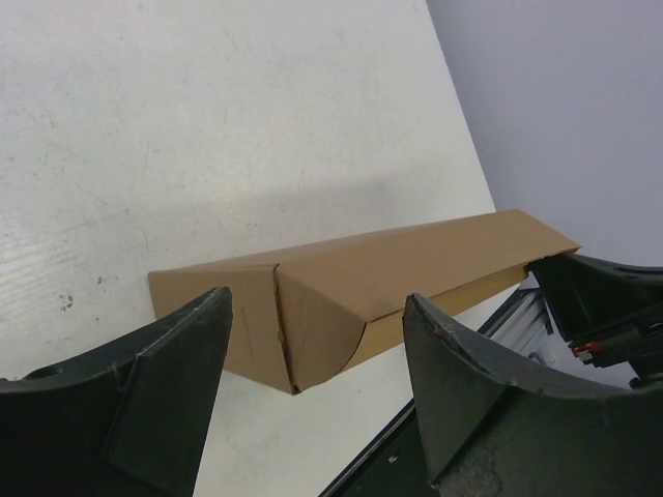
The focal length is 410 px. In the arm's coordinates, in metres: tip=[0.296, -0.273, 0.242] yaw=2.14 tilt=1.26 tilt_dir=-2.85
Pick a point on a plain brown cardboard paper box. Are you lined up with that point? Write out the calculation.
Plain brown cardboard paper box: at (318, 305)
Where the gripper would land, going straight down: (138, 330)
Gap right in the picture ≈ 0.014 m
Gap up in the picture ≈ 0.001 m
Picture right, in the arm's axes = (cos(yaw), sin(yaw)) = (cos(2.14), sin(2.14)) = (-0.539, 0.842)
Picture up, in the arm's axes = (-sin(yaw), cos(yaw)) = (-0.842, -0.539)
Move = gap right * picture right + gap up * picture up = 0.014 * (-0.539, 0.842) + 0.001 * (-0.842, -0.539) = (-0.008, 0.011) m
Target = tip + move = (0.296, -0.273) + (-0.008, 0.011) = (0.288, -0.262) m
Length of the move = sqrt((-0.008)^2 + 0.011^2) = 0.014 m
Lined up (within 0.02 m)? 0.014 < 0.02, so yes
